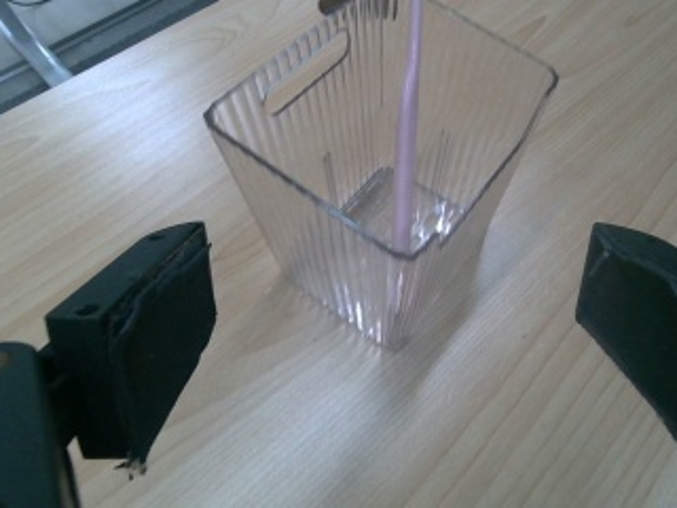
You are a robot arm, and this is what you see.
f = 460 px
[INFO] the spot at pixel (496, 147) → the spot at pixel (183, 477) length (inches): 8.3
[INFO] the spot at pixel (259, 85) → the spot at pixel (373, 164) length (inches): 4.3
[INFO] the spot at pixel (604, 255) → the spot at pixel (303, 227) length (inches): 4.4
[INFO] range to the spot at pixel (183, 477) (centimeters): 21.0
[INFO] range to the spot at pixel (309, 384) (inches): 8.9
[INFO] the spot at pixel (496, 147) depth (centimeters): 21.7
